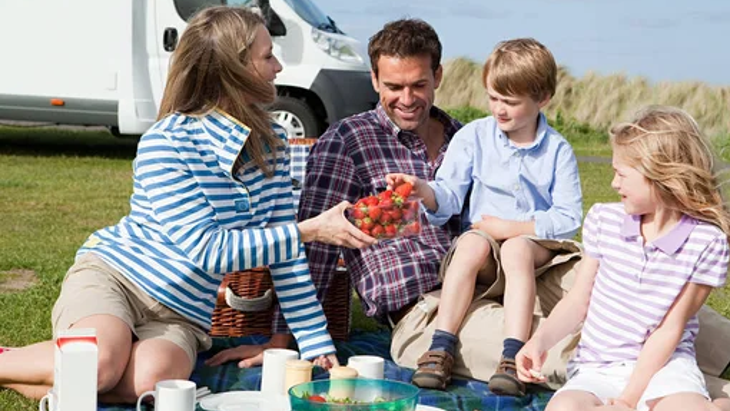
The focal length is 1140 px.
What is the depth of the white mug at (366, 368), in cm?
371.3
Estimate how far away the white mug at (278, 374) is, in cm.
369.9
